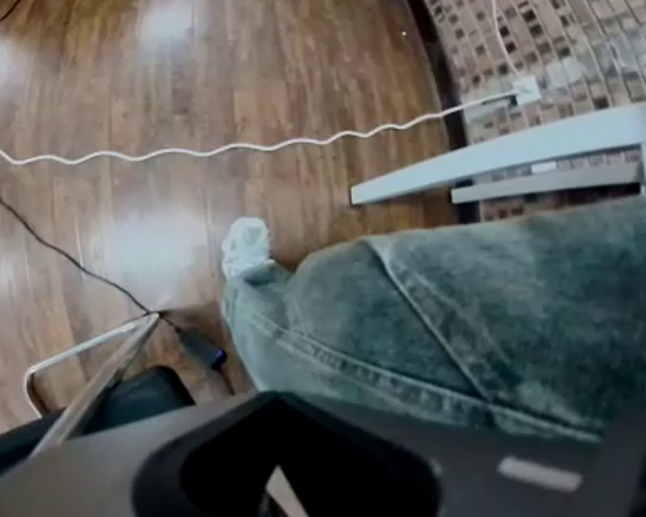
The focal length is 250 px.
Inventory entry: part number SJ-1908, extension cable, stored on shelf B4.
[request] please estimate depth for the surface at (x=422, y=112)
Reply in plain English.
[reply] Its depth is about 1022 millimetres.
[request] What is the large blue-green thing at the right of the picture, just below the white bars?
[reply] A leg in denim jeans
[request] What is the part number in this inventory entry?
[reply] SJ-1908
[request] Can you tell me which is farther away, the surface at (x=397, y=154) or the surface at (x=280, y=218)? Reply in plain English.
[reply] Probably the surface at (x=397, y=154).
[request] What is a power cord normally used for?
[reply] Carrying electricity to a device
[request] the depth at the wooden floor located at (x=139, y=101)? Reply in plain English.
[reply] Estimated at 496 millimetres.
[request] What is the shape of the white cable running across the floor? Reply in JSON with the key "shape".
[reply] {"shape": "wavy line"}
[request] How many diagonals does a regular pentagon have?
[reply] A regular pentagon has five diagonals.
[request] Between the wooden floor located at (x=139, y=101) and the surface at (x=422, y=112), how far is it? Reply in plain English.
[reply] About 1058 millimetres apart.
